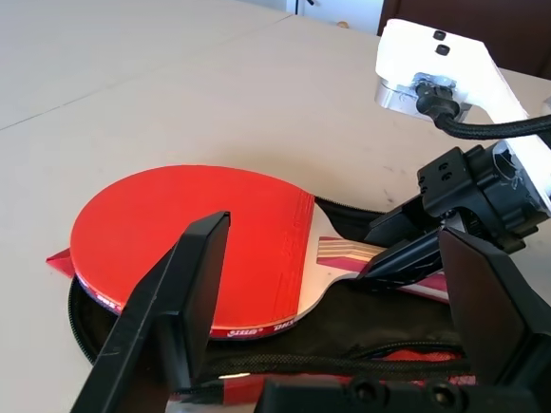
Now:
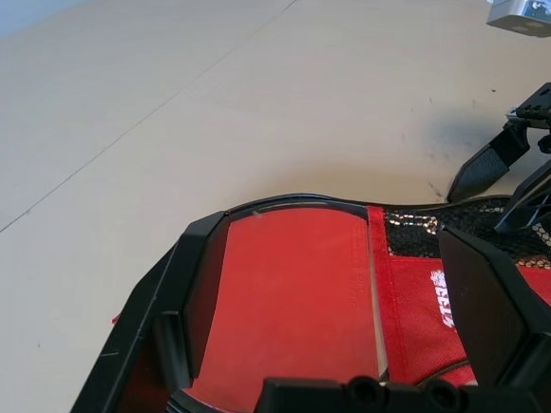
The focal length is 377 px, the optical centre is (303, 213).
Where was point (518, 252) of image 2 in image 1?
hidden
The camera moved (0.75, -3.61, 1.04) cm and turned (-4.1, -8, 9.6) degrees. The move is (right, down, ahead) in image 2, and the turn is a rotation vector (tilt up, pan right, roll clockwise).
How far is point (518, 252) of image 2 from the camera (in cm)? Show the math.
Match in image 1: hidden, so can't triangulate
Depth by eye: about 25.6 cm
